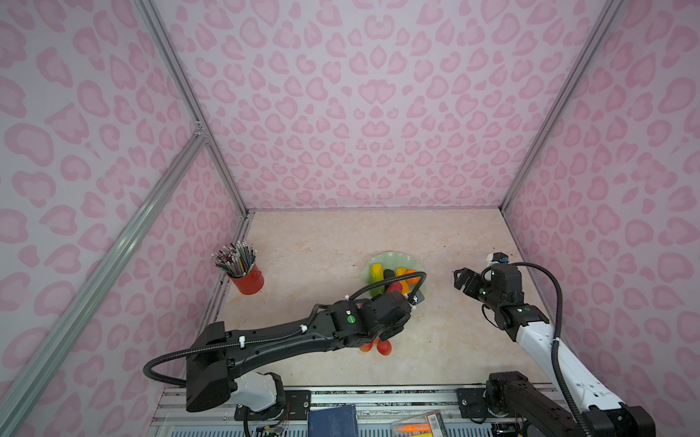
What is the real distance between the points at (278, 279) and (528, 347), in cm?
79.0
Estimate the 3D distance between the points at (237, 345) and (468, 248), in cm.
92.7
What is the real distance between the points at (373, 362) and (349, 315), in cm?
38.4
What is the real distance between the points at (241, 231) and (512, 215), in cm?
121.4
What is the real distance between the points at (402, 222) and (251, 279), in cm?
65.1
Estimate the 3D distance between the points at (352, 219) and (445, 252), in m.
0.416
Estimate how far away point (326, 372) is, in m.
0.809
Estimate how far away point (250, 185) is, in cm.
117.1
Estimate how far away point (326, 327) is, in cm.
49.2
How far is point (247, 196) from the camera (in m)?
1.212
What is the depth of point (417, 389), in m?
0.778
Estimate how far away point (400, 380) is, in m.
0.794
